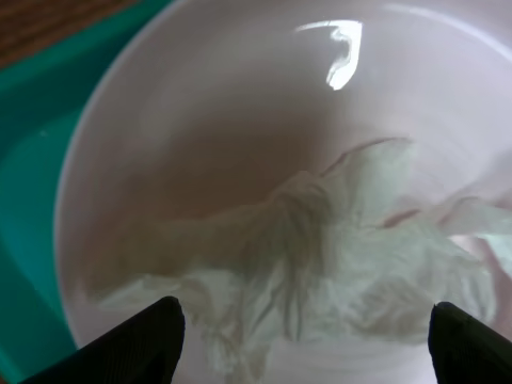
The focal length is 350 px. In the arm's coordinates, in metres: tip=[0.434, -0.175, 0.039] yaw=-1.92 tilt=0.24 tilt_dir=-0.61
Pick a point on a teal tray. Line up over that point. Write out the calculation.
Teal tray: pixel (26, 101)
Going straight down, the gripper lands at: (300, 272)
Offset right in the picture: about -0.083 m
Offset up in the picture: about 0.057 m
Picture right, in the arm's axes = (cos(yaw), sin(yaw)) = (cos(-1.92), sin(-1.92)) = (-0.342, -0.940)
Picture up, in the arm's axes = (-sin(yaw), cos(yaw)) = (0.940, -0.342)
Move = offset right * picture right + offset up * picture up = -0.083 * (-0.342, -0.940) + 0.057 * (0.940, -0.342) = (0.082, 0.059) m
Target = tip + move = (0.434, -0.175) + (0.082, 0.059) = (0.516, -0.116) m
Length of the move = sqrt(0.082^2 + 0.059^2) = 0.101 m
Lined up before moving (within 0.02 m)? 0.101 >= 0.02, so no
